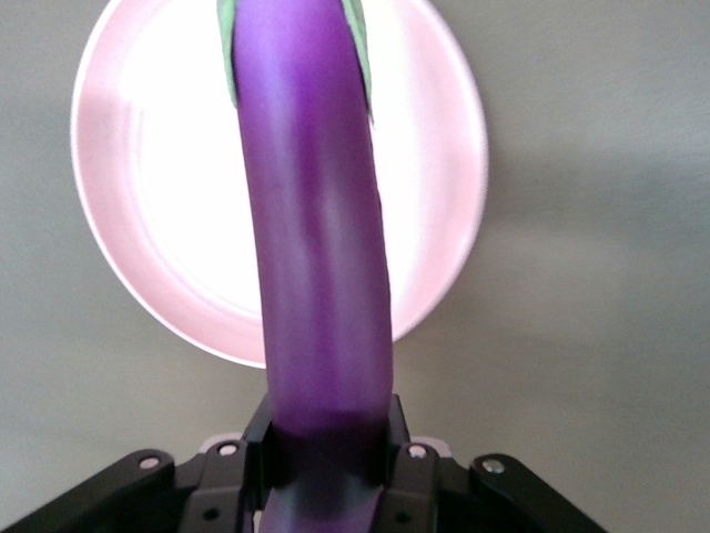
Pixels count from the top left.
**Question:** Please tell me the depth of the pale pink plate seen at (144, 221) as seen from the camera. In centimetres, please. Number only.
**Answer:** 23.3

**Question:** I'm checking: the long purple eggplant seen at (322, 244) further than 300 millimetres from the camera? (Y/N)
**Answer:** N

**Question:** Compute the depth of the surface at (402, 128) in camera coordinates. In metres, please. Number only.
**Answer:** 0.199

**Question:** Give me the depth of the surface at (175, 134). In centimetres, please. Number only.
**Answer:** 22.0

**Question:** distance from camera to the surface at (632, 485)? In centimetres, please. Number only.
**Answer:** 23.7

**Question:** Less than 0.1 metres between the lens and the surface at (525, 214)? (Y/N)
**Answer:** N

